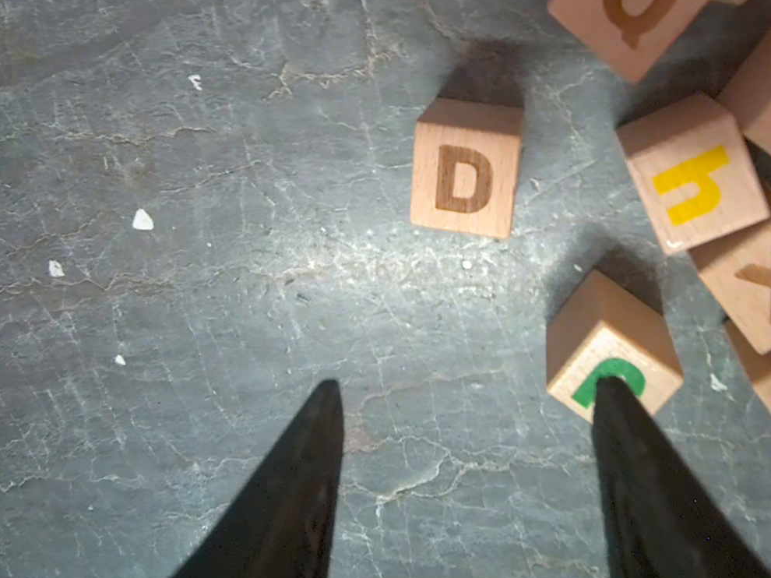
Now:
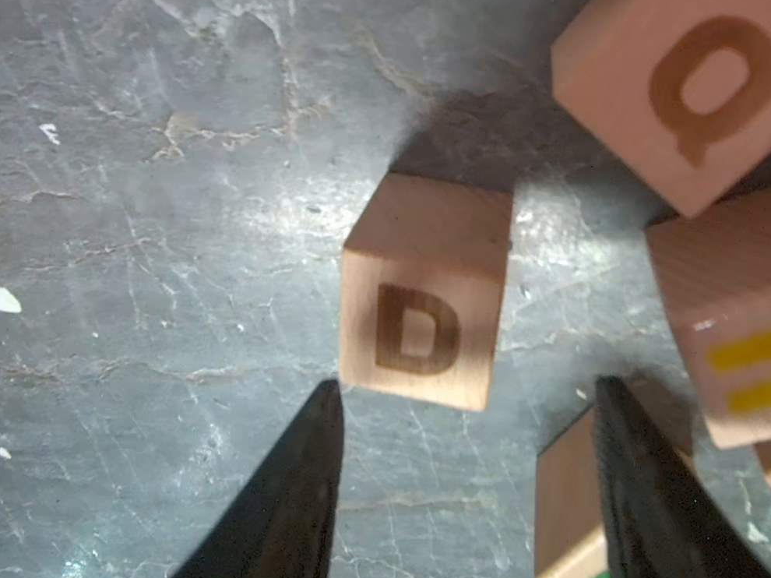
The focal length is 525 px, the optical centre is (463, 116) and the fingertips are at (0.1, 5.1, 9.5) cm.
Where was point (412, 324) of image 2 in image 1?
[461, 174]
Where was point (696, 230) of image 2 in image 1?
[647, 117]
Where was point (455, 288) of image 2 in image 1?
[489, 144]
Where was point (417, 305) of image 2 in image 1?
[464, 159]
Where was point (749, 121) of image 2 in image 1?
[662, 18]
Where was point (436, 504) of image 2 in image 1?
[469, 377]
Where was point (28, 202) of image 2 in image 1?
[171, 136]
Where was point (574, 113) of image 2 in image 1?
[560, 23]
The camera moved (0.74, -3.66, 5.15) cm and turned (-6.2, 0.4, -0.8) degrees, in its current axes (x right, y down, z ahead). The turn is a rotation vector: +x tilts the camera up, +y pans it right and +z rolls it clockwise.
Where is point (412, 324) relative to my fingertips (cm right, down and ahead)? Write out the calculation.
Same point in image 1: (461, 174)
Lens distortion: small
Without the rotation = (461, 174) rotated by (6.2, -0.4, 0.8) degrees = (457, 117)
Shift in y = 117 - 324 = -207 px
Pixels from centre = 117 - 116 = 1 px
Depth = (focal length × move down - pixels from centre × move ahead) / shift = (525 × (-3.66) - 1 × 5.15) / (-207) = (-1921.5 - 5.15) / (-207) = -1926.65 / (-207) = 9.3 cm
Right of the camera ≈ -0.9 cm
Down from the camera ≈ 3.4 cm
From the fingertips = (right, down, depth) - fingertips = (-0.9, 3.4, 9.3) - (0.1, 5.1, 9.5) = (-1.0, -1.7, -0.2) cm
Between the fingers? maybe
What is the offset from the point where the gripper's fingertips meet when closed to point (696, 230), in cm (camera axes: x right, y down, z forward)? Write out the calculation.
Same point in image 1: (647, 117)
Lens distortion: small
Without the rotation = (647, 117) rotated by (6.2, -0.4, 0.8) degrees = (644, 63)
Shift in y = 63 - 230 = -167 px
Pixels from centre = 63 - 116 = -53 px
Depth = (focal length × move down - pixels from centre × move ahead) / shift = (525 × (-3.66) - (-53) × 5.15) / (-167) = (-1921.5 - (-272.95)) / (-167) = -1648.55 / (-167) = 9.9 cm
Right of the camera = (x - centre x) × depth / focal length = (696 - 463) × 9.9 / 525 = 4.4 cm
Down from the camera = (y - centre y) × depth / focal length = (230 - 116) × 9.9 / 525 = 2.1 cm
From the fingertips = (right, down, depth) - fingertips = (4.4, 2.1, 9.9) - (0.1, 5.1, 9.5) = (4.3, -3.0, 0.4) cm
Between the fingers? no
